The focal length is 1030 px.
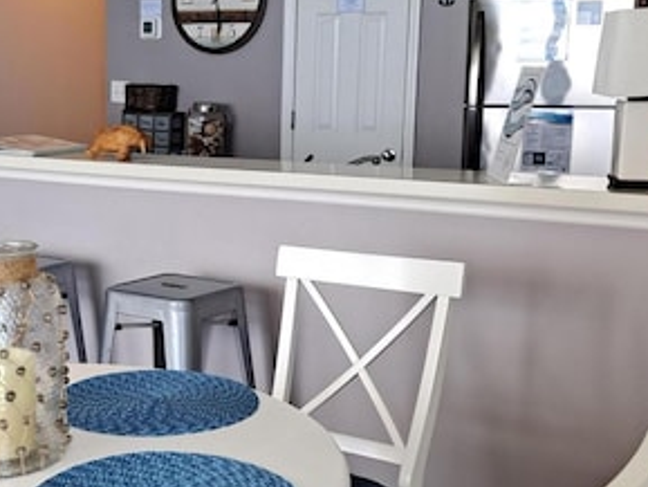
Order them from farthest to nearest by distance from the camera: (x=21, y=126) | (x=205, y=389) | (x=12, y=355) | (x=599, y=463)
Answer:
(x=21, y=126), (x=599, y=463), (x=205, y=389), (x=12, y=355)

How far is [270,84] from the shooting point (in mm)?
5570

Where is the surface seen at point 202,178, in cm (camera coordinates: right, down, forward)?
(-34, -18, 288)

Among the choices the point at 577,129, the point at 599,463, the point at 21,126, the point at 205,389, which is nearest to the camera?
the point at 205,389

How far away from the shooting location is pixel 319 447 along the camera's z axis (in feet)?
5.22

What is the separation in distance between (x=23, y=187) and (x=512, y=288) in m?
1.65

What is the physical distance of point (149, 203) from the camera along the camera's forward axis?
3069 millimetres

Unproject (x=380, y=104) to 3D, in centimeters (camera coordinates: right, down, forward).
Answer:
(27, -70, 528)

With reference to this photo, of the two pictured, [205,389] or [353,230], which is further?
[353,230]

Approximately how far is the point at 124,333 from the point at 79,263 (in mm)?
270

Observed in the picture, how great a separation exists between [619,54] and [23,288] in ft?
4.79

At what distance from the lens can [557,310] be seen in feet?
8.33

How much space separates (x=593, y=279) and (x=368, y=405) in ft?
2.22

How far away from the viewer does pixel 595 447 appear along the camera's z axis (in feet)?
8.36

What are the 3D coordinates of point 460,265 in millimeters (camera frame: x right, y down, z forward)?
(267, 44, 2101)

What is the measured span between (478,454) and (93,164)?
1.36 meters

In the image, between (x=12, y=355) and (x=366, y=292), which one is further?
(x=366, y=292)

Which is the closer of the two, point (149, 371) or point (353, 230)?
point (149, 371)

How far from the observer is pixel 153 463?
146 cm

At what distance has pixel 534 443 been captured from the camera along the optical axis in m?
2.61

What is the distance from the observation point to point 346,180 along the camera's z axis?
262 centimetres

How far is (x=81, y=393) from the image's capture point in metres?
1.76

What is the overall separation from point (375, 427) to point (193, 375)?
3.24 ft
